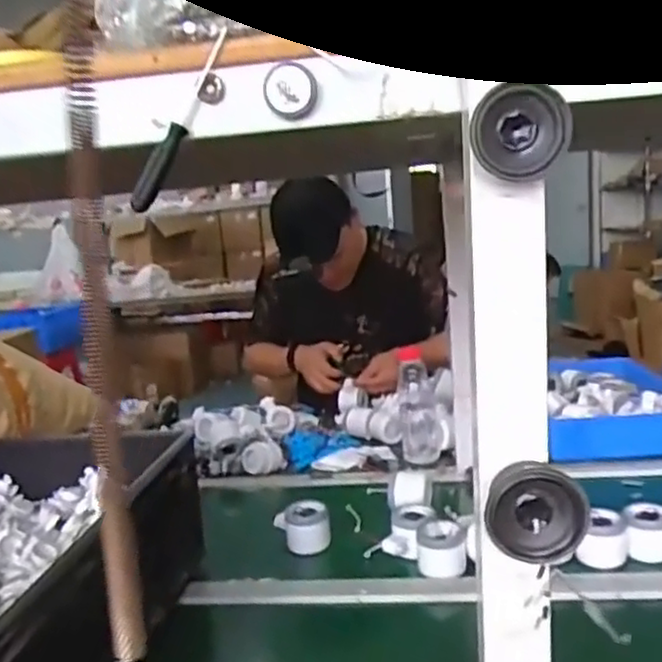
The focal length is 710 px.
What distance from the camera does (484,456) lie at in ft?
1.367

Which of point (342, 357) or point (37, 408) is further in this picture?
point (342, 357)

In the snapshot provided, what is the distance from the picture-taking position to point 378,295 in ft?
5.476

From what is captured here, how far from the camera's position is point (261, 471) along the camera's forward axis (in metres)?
1.203

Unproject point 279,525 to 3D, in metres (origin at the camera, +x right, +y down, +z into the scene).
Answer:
(-0.069, 0.260, 0.953)

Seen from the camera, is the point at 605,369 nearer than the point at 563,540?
No

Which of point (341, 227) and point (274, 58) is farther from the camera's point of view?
point (341, 227)

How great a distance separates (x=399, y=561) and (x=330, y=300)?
81.8 cm

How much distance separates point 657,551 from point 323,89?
0.697m

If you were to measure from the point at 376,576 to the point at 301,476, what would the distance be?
33.0cm

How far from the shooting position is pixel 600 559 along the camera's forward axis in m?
0.838

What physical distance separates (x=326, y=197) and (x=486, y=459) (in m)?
1.125

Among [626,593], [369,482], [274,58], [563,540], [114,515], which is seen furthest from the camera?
[369,482]

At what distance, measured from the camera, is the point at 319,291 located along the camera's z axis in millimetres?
1600

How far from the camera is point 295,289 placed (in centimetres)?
163.3

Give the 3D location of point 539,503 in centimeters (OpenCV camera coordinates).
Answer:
(11.6, 9.6, 39.7)

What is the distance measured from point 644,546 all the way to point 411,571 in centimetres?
27.7

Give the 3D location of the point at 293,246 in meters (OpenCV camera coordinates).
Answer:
(-0.077, -0.174, 1.464)

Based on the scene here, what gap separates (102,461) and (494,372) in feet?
2.199

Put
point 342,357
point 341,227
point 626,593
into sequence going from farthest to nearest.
point 342,357
point 341,227
point 626,593

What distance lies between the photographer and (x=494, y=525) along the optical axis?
39.5 cm

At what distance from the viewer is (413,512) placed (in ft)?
3.023

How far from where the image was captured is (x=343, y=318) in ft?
5.416
